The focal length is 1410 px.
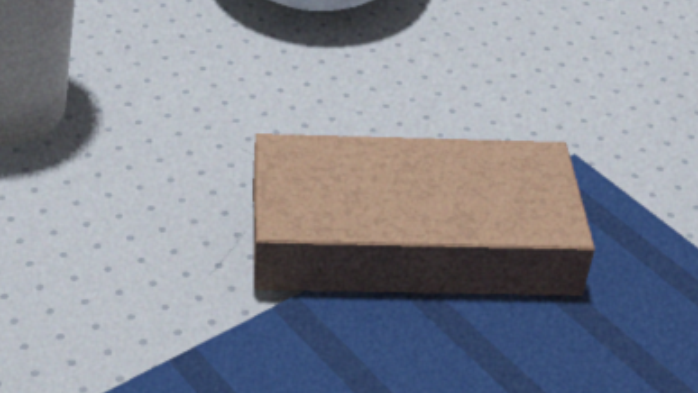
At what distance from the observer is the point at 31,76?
52.9cm

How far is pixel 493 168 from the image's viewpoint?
1.710 ft

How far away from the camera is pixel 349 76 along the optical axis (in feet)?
1.97

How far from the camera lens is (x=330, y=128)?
57.3 centimetres

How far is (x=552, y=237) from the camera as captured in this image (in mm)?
496

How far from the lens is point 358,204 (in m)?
0.50

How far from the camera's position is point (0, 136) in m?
0.55

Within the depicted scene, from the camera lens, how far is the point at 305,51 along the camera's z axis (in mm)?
611
